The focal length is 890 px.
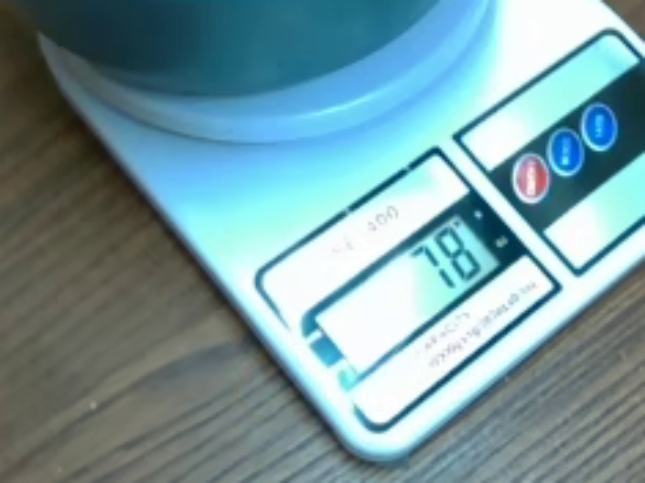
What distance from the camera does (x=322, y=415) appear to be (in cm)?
24.8

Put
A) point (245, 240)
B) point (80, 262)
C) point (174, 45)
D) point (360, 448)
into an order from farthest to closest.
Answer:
point (80, 262)
point (245, 240)
point (360, 448)
point (174, 45)

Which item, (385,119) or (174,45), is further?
(385,119)

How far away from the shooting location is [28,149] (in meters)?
0.295

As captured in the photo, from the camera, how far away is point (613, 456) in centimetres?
23.7

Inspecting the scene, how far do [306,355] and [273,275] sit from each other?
2.4 cm

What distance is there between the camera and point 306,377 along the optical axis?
235 mm

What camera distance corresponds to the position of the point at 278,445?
0.245 meters

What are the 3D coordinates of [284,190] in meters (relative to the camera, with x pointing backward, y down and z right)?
(-0.256, -0.014, -0.010)

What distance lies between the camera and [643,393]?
0.804 feet

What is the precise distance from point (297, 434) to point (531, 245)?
0.084 m

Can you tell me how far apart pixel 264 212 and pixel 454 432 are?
0.081 m

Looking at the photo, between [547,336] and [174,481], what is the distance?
10.9cm

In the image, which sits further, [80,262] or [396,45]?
[80,262]

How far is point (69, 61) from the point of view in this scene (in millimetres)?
272

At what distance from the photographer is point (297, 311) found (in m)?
0.242

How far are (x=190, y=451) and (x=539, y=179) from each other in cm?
12.5

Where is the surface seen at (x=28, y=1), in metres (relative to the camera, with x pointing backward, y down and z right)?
(-0.210, -0.054, -0.065)

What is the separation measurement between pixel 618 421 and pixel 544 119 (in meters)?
0.092

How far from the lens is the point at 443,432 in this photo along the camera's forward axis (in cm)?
24.4

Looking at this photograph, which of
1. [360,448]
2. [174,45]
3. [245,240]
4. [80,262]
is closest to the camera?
[174,45]

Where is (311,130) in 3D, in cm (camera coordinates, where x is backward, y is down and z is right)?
(-25.4, -3.1, -0.2)

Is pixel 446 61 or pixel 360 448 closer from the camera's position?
pixel 360 448
